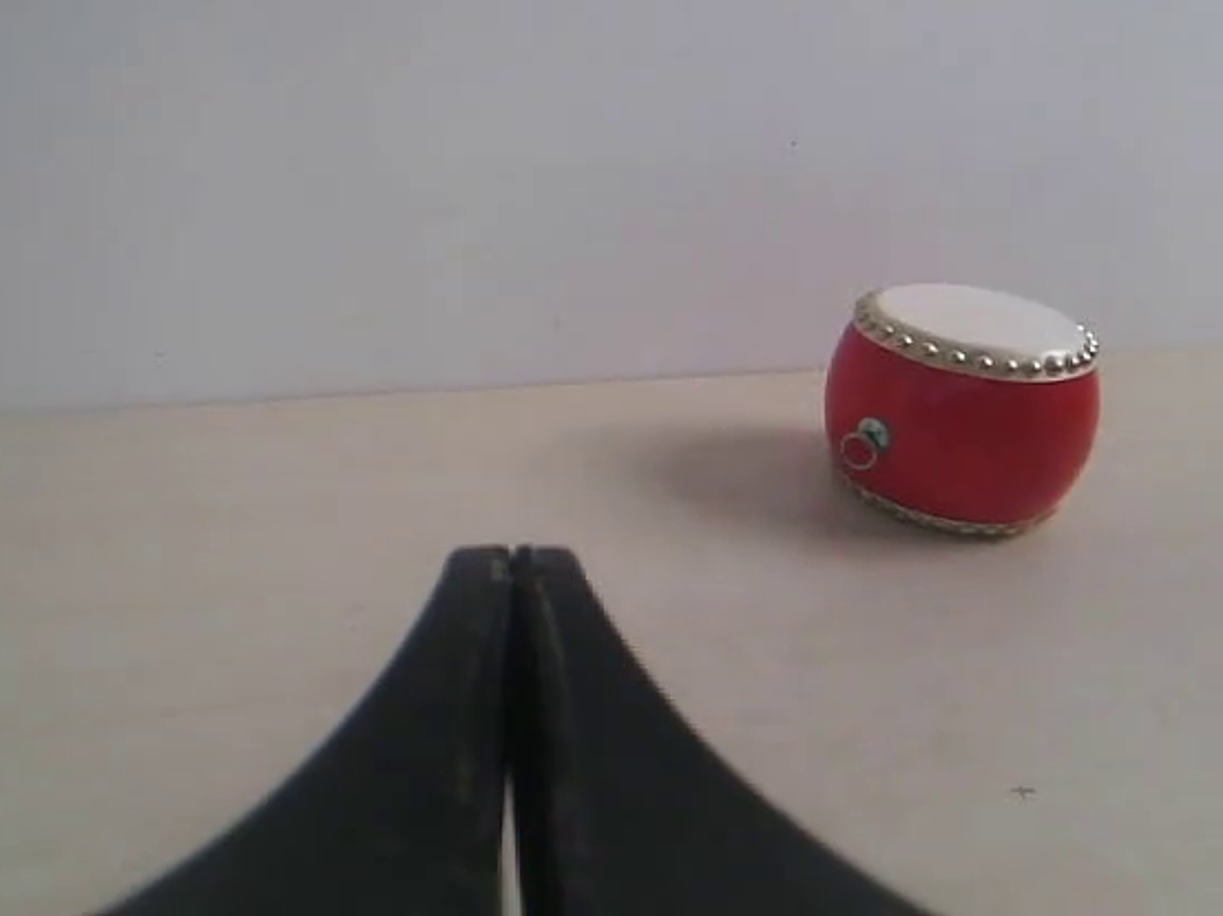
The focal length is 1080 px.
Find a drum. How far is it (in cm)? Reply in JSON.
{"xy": [963, 410], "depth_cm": 53.5}
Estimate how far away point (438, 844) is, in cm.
6.5
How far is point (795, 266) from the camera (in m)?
0.733
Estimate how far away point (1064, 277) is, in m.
0.788
